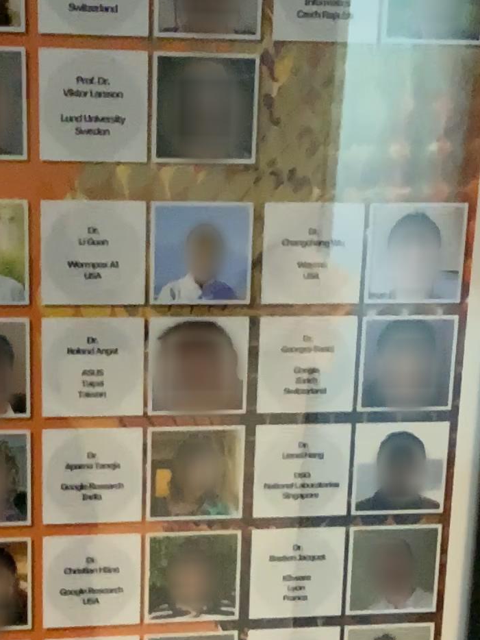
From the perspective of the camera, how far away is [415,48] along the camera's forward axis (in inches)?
29.6

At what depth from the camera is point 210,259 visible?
755 mm

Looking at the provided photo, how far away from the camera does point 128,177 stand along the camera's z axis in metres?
0.73

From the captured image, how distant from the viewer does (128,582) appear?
31.2 inches

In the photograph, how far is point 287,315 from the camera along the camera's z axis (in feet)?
2.54

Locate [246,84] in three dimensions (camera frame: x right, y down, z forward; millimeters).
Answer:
(4, -156, 736)

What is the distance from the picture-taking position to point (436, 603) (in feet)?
2.76

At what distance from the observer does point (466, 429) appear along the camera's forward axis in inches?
32.2

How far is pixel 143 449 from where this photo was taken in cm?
77

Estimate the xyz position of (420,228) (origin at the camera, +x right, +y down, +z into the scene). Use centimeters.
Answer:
(13, -6, 78)

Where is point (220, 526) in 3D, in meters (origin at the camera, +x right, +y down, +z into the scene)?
(-0.01, 0.15, 0.80)

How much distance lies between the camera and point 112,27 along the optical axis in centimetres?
71
